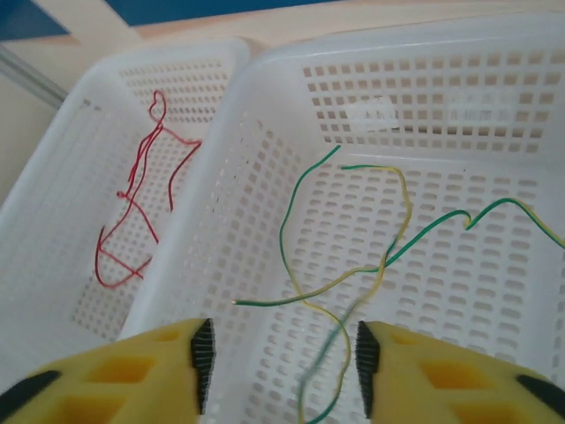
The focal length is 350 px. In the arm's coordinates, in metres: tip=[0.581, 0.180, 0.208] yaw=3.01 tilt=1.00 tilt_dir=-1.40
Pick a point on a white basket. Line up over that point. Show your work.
White basket: at (481, 289)
Going straight down, the gripper lands at: (391, 367)
Error right in the image ≈ 0.066 m
Error up in the image ≈ 0.048 m
Image right, in the arm's axes = (cos(yaw), sin(yaw)) = (cos(3.01), sin(3.01)) = (-0.991, 0.131)
Image up, in the arm's axes = (-sin(yaw), cos(yaw)) = (-0.131, -0.991)
Move = error right * image right + error up * image up = 0.066 * (-0.991, 0.131) + 0.048 * (-0.131, -0.991) = (-0.072, -0.039) m
New position = tip + move = (0.581, 0.180) + (-0.072, -0.039) = (0.509, 0.141) m
Length of the move = sqrt((-0.072)^2 + (-0.039)^2) = 0.082 m
Lined up to begin with (within 0.02 m)? 0.082 >= 0.02, so no
